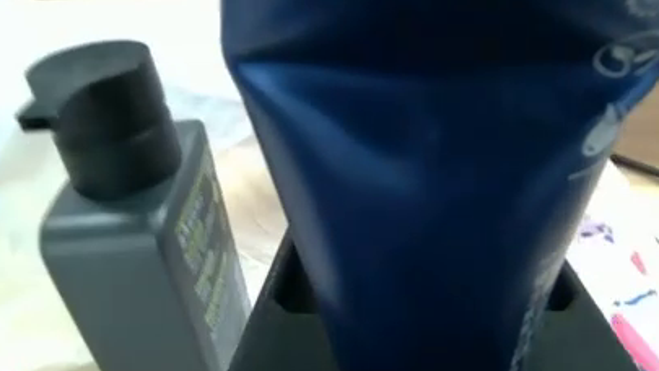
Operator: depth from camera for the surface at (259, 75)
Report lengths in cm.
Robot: 4.9
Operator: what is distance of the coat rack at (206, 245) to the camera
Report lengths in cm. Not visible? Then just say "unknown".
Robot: unknown
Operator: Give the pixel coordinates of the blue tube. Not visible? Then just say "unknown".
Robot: (451, 126)
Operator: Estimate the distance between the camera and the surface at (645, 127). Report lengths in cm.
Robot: 32.5
